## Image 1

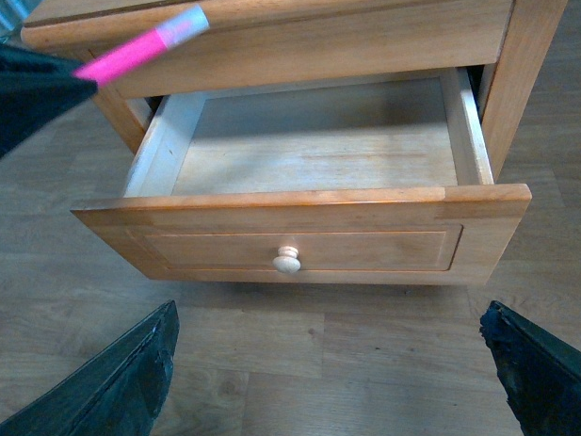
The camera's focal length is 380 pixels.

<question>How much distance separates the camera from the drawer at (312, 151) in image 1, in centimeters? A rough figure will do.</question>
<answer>45 cm</answer>
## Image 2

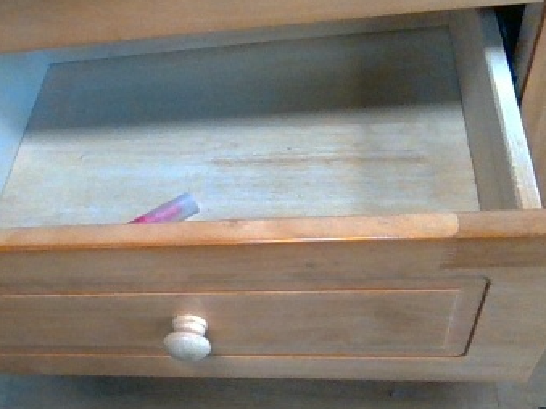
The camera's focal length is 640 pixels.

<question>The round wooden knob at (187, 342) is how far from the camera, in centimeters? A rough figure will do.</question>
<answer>33 cm</answer>
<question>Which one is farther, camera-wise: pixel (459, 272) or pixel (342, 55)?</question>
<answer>pixel (342, 55)</answer>
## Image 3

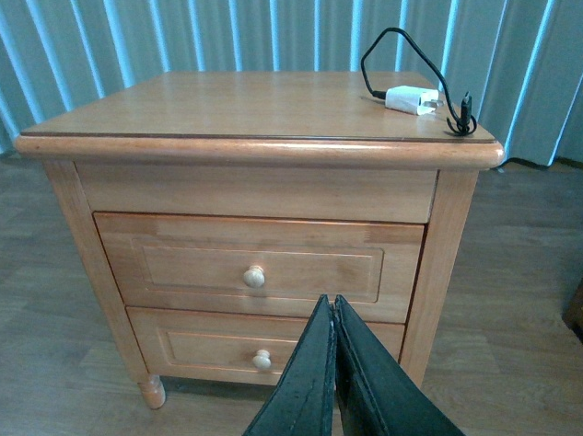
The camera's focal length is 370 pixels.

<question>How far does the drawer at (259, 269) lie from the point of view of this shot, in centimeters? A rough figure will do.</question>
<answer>43 cm</answer>
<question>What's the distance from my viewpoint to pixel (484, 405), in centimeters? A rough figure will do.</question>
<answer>61 cm</answer>
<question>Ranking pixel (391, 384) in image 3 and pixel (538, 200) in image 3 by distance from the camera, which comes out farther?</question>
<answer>pixel (538, 200) in image 3</answer>
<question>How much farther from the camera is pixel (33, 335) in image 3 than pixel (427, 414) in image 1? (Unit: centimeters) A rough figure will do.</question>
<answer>23 cm</answer>
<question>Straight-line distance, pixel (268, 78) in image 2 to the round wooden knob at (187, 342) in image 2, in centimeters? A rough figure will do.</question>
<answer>24 cm</answer>
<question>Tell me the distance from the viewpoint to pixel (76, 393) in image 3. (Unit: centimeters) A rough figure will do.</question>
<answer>65 cm</answer>
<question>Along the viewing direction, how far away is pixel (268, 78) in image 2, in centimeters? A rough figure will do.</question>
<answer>50 cm</answer>
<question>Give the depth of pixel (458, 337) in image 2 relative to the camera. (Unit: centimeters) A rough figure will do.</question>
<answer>34 cm</answer>
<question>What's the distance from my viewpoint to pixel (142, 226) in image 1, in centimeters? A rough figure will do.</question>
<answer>35 cm</answer>
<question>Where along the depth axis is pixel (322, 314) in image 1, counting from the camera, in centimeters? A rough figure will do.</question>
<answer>64 cm</answer>
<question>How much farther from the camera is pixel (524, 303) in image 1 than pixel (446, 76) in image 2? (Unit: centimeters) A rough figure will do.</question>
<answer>11 cm</answer>
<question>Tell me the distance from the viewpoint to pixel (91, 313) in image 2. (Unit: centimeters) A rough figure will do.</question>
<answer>34 cm</answer>
